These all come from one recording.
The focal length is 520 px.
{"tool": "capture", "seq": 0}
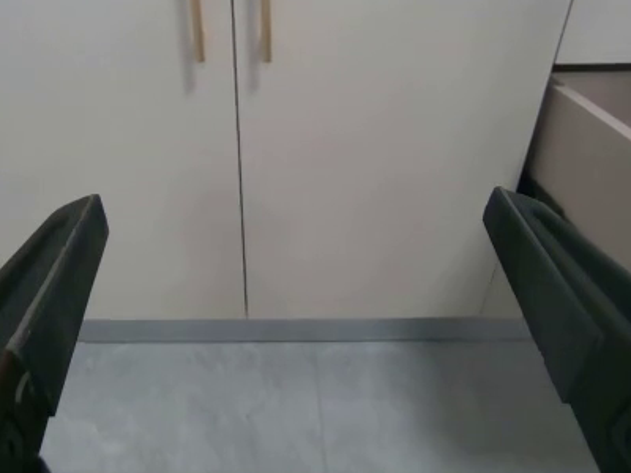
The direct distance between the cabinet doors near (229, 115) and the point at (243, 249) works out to 223 mm.
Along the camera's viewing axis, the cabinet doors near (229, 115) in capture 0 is 667 mm out.
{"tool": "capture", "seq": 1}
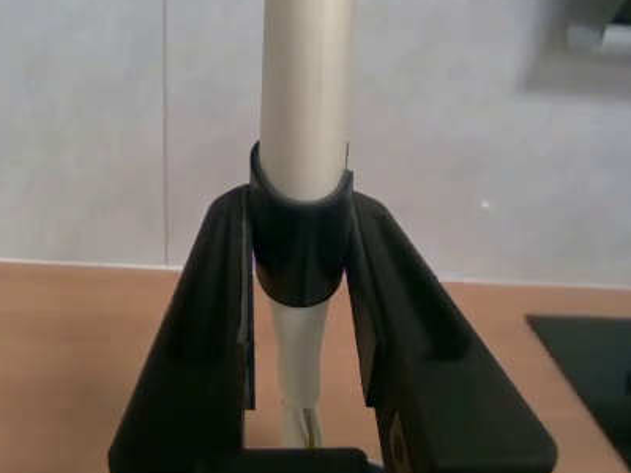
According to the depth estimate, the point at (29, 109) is 570 mm from the camera.
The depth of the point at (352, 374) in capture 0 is 937 mm.
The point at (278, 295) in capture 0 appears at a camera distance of 861 mm.
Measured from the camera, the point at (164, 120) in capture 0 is 659 mm away.
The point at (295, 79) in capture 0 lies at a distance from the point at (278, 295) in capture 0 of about 369 mm.
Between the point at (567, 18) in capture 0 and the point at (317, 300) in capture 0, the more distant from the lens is the point at (317, 300) in capture 0.
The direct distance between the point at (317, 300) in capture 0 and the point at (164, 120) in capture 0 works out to 396 mm.
